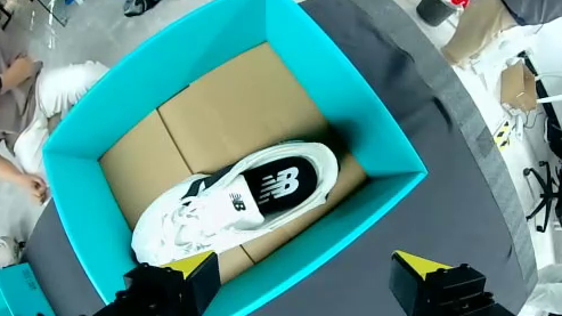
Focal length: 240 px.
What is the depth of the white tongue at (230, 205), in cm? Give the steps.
Actual span ≈ 4.6 cm
Edge pixels: (223, 188), (242, 229)
Apparent span = √((242 − 223)² + (229 − 188)²) = 45 px
Depth = focal length × actual span / apparent span = 240 × 4.6 / 45 = 24.5 cm
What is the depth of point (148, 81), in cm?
25.1
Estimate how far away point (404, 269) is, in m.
0.090
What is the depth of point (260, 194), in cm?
28.9
